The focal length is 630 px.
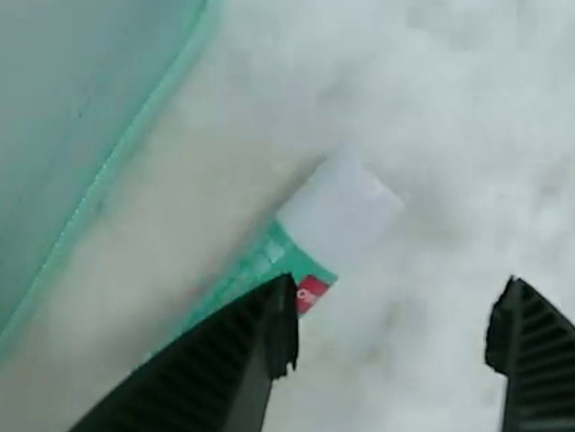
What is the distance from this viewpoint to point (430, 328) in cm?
14.8

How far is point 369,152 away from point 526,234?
0.136 feet

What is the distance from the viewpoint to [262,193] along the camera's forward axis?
15.3 cm

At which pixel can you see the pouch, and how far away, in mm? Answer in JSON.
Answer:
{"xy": [10, 82], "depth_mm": 162}

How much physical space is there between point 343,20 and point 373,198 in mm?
43

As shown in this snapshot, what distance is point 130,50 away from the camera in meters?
0.156

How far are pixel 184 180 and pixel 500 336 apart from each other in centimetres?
8.3

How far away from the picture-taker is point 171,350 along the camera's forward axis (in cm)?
11.3

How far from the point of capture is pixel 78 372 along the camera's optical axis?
0.536ft

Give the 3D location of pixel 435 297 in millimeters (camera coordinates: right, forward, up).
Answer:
(35, 147, -19)

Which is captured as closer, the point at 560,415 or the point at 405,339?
the point at 560,415

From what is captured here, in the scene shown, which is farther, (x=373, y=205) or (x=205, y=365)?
(x=373, y=205)

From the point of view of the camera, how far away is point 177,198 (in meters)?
0.157

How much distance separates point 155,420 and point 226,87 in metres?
0.084

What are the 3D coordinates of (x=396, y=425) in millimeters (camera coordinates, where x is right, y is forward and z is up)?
(26, 149, -50)

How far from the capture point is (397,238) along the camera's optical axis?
0.148 metres

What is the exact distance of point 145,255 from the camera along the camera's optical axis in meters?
0.159

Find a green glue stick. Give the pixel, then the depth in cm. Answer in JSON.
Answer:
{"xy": [316, 227], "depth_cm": 14.7}
